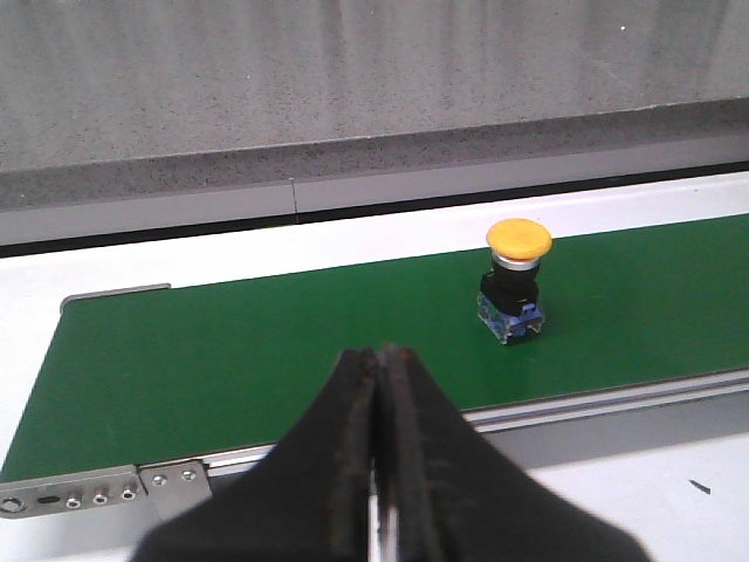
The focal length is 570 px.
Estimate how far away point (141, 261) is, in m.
0.57
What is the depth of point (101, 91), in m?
0.67
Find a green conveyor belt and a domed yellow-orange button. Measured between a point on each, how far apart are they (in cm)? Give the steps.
Green conveyor belt: at (159, 375), depth ≈ 36.7 cm
Domed yellow-orange button: at (516, 239), depth ≈ 33.4 cm
Offset in the image plane ≈ 23.5 cm
Depth offset = 36.7 - 33.4 = 3.3 cm
Total distance = √(offset in the image plane² + depth offset²) = √(23.5² + 3.3²) = 23.7 cm
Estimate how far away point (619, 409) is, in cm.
35.3
